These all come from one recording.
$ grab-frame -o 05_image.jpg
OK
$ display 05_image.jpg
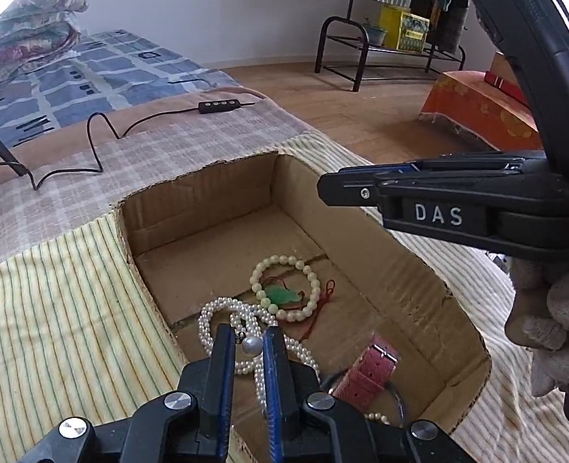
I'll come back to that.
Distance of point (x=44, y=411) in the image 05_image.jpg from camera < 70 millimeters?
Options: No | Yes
No

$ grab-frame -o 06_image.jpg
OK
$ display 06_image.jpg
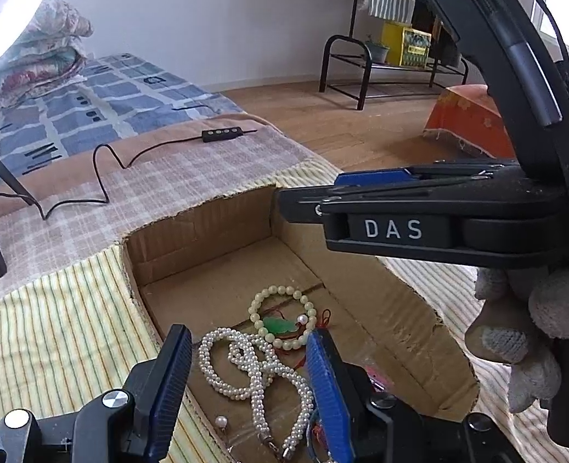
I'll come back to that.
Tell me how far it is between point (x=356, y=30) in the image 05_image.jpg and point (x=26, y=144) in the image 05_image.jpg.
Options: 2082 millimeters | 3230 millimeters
2082 millimeters

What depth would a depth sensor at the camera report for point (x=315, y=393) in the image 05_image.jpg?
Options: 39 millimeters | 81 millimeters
81 millimeters

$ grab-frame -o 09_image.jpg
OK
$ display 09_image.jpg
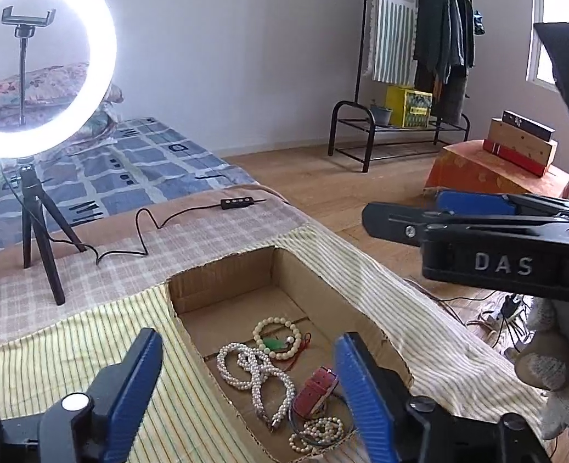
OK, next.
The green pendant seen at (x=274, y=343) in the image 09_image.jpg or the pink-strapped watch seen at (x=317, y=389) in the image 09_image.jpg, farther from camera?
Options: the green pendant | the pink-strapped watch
the green pendant

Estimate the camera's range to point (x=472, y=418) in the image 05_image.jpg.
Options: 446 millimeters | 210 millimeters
210 millimeters

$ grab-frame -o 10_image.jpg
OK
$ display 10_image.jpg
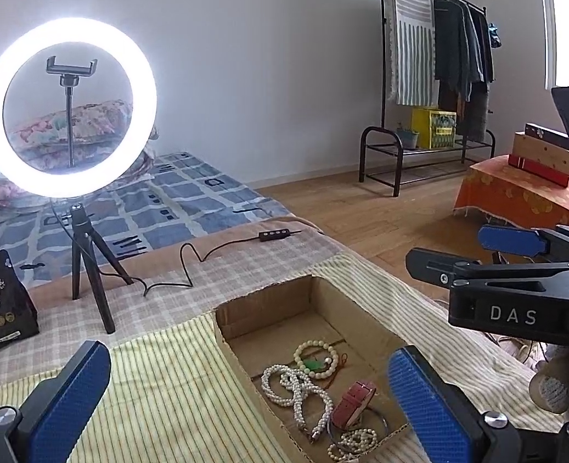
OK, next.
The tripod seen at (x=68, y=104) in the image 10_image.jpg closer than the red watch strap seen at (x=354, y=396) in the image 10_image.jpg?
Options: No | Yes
No

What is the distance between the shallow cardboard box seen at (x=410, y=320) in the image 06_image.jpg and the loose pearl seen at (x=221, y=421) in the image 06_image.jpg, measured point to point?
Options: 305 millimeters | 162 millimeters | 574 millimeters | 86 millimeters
162 millimeters

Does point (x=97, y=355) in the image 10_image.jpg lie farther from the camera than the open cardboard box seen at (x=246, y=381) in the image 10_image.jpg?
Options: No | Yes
No

